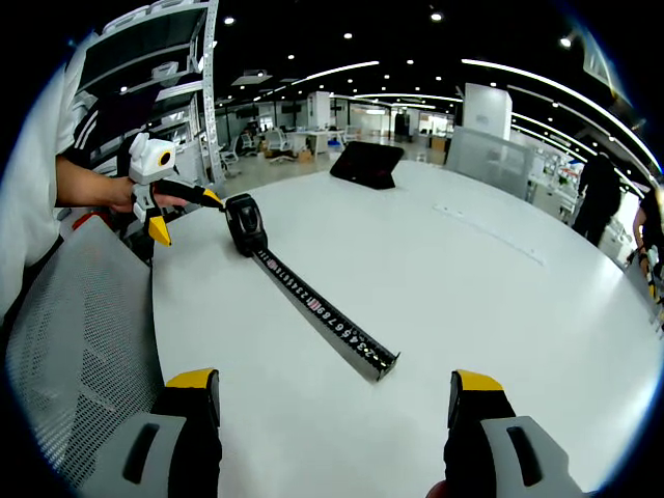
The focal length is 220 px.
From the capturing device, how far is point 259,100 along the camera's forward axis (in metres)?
4.298

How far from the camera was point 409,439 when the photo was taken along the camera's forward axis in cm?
12.2

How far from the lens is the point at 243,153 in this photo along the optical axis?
4407mm

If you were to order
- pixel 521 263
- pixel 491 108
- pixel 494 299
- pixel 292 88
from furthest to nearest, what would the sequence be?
pixel 292 88
pixel 491 108
pixel 521 263
pixel 494 299

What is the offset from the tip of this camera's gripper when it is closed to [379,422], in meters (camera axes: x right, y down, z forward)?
(0.030, 0.062, 0.011)

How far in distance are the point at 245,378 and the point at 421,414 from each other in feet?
0.506

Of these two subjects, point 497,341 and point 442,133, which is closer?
point 497,341

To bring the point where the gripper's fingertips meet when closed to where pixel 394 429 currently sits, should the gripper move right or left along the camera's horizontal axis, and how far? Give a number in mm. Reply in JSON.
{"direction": "right", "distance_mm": 42}

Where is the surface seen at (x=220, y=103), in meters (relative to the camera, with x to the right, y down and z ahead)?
(-2.871, -4.043, 3.854)

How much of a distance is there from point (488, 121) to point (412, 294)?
208.79 inches

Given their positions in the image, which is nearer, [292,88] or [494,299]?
[494,299]

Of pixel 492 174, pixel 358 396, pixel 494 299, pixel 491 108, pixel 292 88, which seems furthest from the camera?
pixel 292 88

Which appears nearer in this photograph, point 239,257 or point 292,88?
point 239,257

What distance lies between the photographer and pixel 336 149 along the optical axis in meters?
4.337

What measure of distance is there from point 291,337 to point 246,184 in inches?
130.78

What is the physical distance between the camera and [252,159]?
4156mm

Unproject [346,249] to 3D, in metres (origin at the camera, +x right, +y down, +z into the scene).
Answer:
(0.017, -0.022, 0.328)

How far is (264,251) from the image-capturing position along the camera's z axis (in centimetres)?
31.1

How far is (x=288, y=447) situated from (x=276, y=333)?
116 mm

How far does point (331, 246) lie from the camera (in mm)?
334

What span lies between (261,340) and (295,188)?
1.550ft

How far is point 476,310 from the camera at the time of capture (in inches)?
8.75

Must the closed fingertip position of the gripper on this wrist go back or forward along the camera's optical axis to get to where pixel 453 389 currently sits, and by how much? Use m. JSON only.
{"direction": "back", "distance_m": 0.038}

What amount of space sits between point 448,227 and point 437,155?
517.1 cm

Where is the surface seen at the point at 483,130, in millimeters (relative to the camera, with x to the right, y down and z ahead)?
(3246, -2918, 3293)

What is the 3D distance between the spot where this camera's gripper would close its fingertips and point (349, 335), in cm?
6.9

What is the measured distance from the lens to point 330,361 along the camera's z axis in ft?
0.605
